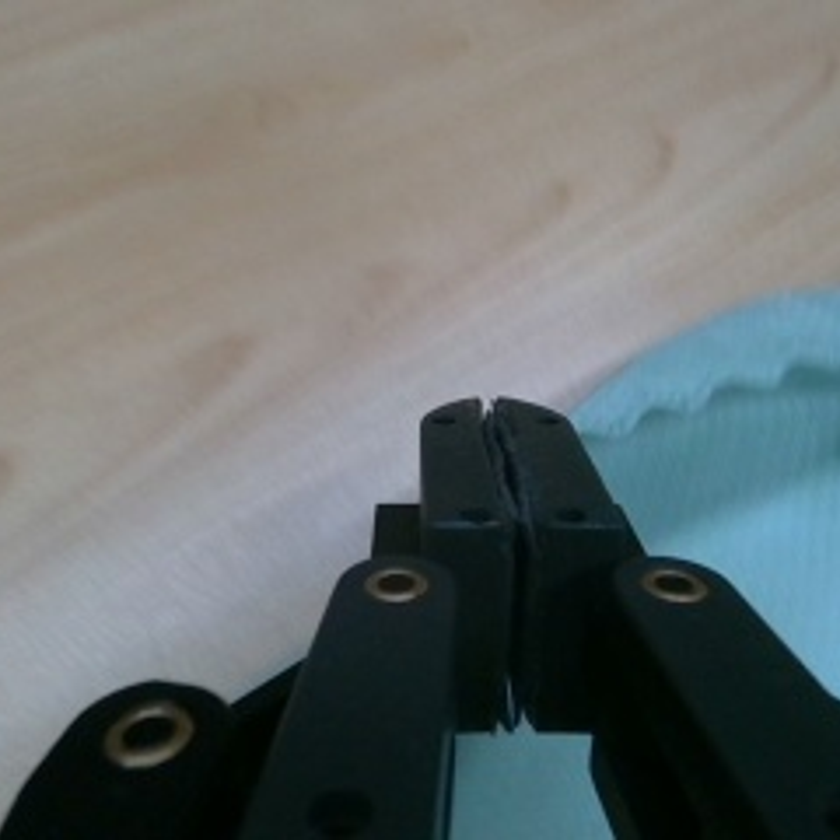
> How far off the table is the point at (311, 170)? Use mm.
0 millimetres
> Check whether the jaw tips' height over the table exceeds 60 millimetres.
nope
